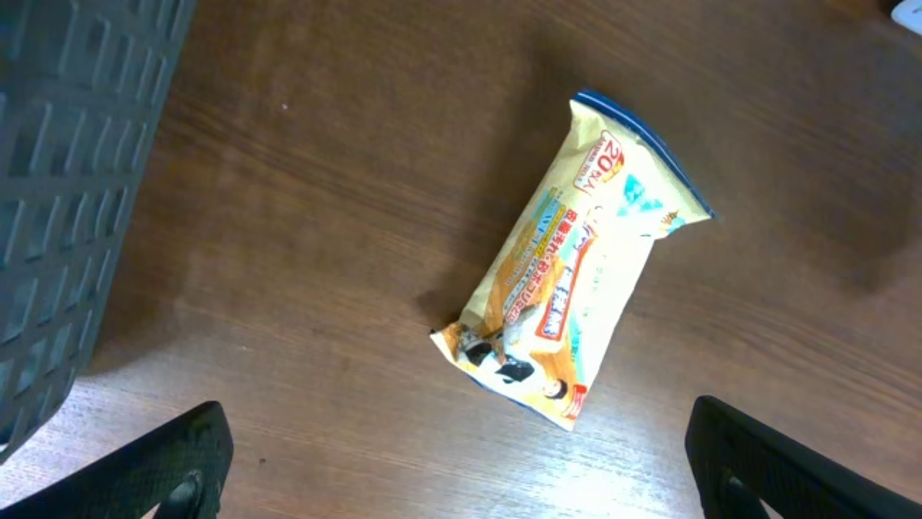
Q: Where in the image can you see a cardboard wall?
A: I can't answer that: there isn't a cardboard wall in the photo.
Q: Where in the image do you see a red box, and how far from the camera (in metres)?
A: I can't find the red box in this picture.
